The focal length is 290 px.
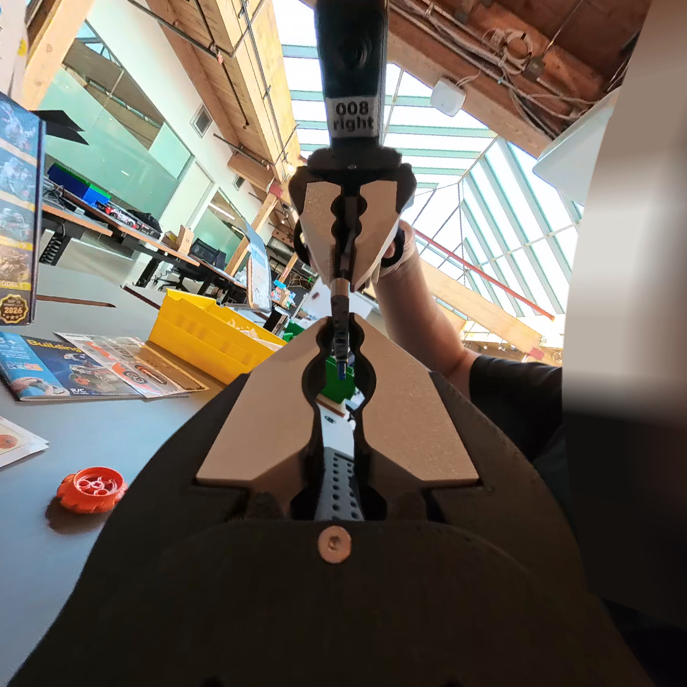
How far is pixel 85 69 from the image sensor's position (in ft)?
11.35

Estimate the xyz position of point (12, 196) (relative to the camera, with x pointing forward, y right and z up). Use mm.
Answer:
(289, -331, 147)

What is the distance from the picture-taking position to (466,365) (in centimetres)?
41.7

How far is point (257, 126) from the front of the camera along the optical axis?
195.29 inches

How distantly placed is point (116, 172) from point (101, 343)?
5.71 m

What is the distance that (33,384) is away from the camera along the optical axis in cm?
27.0

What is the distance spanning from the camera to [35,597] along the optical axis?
0.15 meters

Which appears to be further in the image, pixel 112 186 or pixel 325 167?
pixel 112 186

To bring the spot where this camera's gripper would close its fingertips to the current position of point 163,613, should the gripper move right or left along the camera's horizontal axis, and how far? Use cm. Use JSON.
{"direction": "left", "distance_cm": 2.6}

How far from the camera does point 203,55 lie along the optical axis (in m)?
4.39

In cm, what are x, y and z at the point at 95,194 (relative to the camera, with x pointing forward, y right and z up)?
(214.0, -183.9, 110.9)

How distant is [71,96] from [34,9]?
6.482ft

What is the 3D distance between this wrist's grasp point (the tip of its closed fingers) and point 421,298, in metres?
0.22

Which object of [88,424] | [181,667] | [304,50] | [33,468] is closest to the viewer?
[181,667]

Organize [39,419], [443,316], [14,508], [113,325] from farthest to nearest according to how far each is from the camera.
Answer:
1. [113,325]
2. [443,316]
3. [39,419]
4. [14,508]

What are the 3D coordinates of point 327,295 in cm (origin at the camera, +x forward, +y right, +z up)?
(409.3, -23.1, 68.9)

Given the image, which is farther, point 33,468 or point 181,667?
point 33,468

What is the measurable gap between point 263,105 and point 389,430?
237.31 inches

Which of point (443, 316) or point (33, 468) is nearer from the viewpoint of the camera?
point (33, 468)

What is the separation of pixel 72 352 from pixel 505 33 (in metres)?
3.12

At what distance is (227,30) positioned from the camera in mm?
3273

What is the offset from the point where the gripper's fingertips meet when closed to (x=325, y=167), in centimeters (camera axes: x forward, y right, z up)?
(6.0, -1.3, 11.5)

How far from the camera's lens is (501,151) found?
4.99m

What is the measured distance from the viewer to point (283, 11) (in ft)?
12.61

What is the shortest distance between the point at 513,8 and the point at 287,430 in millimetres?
3326

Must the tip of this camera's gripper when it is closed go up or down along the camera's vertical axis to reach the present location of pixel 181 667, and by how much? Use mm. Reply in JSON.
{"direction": "down", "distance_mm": 57}

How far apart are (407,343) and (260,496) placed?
0.34 meters
